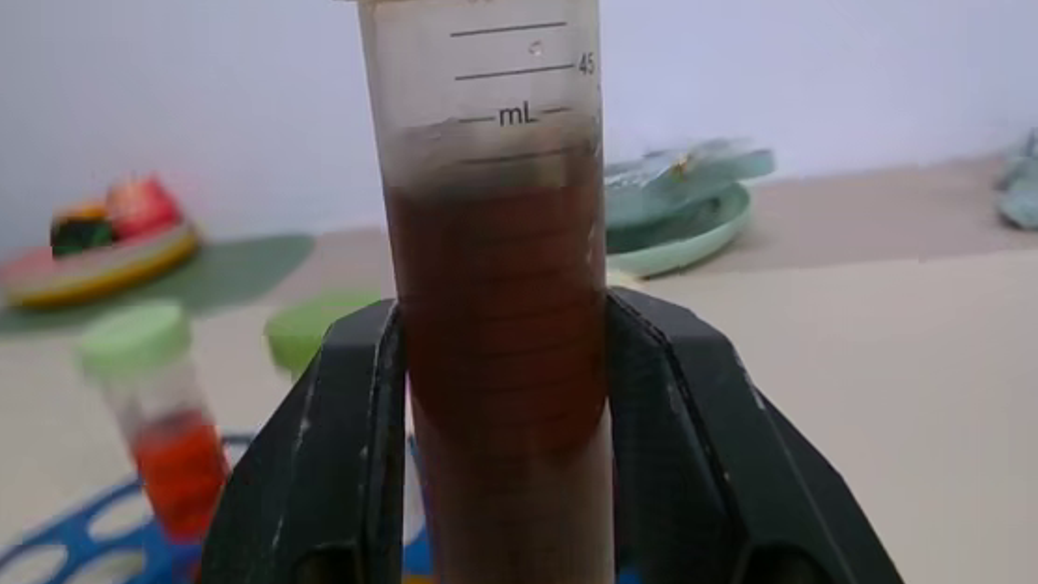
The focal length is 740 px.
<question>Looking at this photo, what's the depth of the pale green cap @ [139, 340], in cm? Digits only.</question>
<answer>22.9</answer>
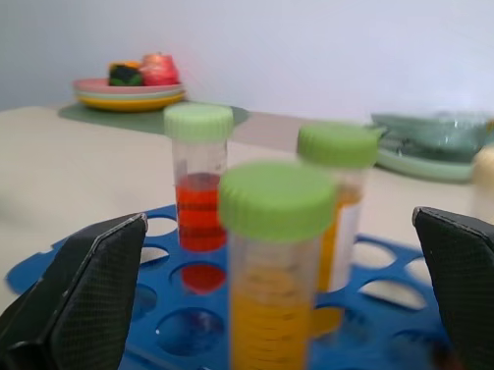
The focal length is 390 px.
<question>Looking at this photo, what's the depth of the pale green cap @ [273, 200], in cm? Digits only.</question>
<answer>10.6</answer>
